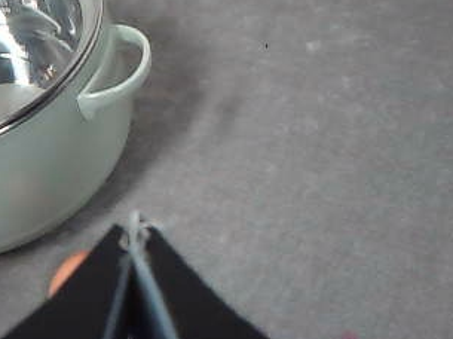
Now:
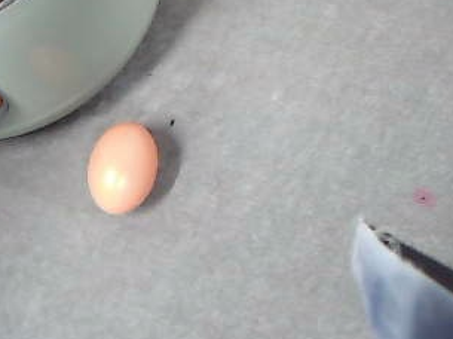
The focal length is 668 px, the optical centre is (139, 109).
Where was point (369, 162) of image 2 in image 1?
[302, 305]
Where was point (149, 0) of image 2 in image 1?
[117, 144]
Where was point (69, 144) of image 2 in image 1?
[29, 270]
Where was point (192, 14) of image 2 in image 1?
[151, 161]
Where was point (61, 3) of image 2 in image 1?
[45, 138]
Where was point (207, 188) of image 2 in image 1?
hidden
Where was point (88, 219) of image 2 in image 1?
out of view
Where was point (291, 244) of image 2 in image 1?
out of view
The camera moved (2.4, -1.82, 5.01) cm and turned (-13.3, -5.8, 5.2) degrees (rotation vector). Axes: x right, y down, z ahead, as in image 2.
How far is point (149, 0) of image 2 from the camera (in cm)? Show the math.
Match in image 1: (117, 144)
Lens distortion: small
With the camera's turn undone = (117, 144) rotated by (13.3, 5.8, -5.2) degrees = (181, -14)
Parallax in x = 181 − 149 = 32 px
Pixels from centre = 181 − 139 = 42 px
Depth = (focal length × move right − pixels from centre × move ahead) ÷ parallax = (668 × 2.4 − 42 × 5.01) ÷ 32 = (1603.2 − 210.42) ÷ 32 = 1392.78 ÷ 32 = 43.5 cm
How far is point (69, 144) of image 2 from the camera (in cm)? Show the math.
Match in image 1: (29, 270)
Lens distortion: small
With the camera's turn undone = (29, 270) rotated by (13.3, 5.8, -5.2) degrees = (107, 117)
Parallax in x = 107 − 69 = 38 px
Pixels from centre = 107 − 139 = -32 px
Depth = (focal length × move right − pixels from centre × move ahead) ÷ parallax = (668 × 2.4 − (-32) × 5.01) ÷ 38 = (1603.2 − (-160.32)) ÷ 38 = 1763.52 ÷ 38 = 46.4 cm
